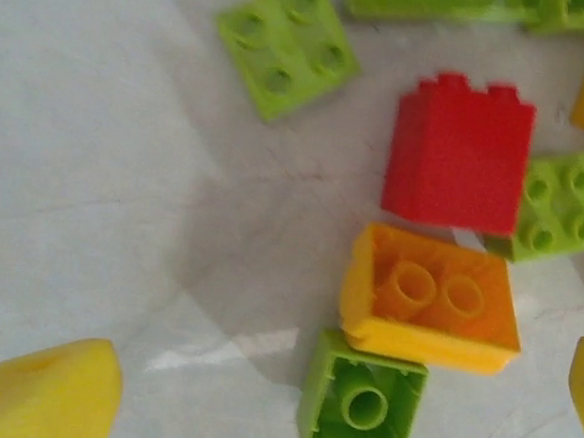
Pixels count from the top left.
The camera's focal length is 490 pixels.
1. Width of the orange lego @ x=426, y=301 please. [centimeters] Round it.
4
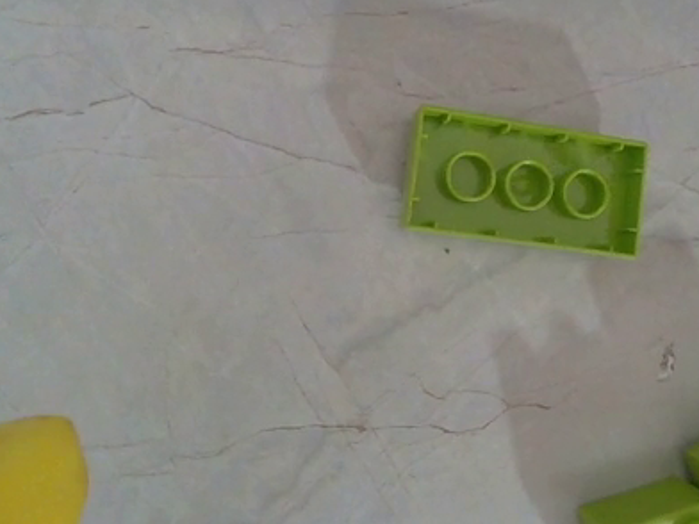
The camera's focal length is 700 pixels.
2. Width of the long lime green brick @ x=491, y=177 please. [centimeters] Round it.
3
